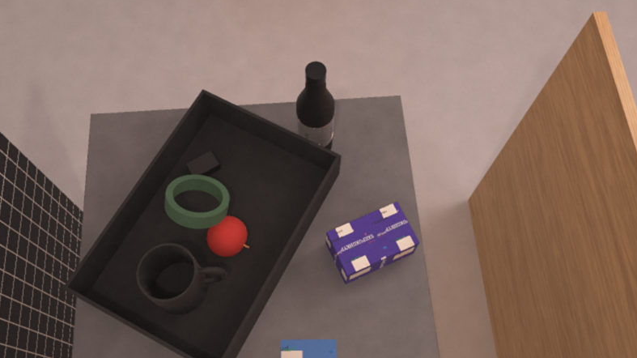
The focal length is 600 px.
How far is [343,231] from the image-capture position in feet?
3.038

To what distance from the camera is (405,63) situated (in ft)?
6.074

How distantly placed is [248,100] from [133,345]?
1.005 metres

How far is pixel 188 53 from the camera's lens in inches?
73.09

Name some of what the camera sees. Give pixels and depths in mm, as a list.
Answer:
- block (204, 164): 1010 mm
- bottle (316, 107): 894 mm
- mug (174, 277): 951 mm

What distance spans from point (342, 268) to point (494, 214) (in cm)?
66.9

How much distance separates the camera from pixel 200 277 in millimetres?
886

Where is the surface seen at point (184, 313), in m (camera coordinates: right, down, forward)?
(-0.208, 0.208, 0.931)

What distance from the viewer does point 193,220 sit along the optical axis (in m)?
0.893

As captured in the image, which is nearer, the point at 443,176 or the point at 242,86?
the point at 443,176

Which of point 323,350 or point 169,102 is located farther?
point 169,102

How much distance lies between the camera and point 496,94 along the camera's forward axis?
1.812m

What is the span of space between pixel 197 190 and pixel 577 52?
673 mm

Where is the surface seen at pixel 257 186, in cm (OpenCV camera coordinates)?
(-10.3, 1.3, 101.7)

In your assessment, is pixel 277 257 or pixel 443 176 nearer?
pixel 277 257

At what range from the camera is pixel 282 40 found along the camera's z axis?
1880 mm

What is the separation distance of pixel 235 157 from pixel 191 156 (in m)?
0.075

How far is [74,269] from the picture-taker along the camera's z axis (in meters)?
1.444
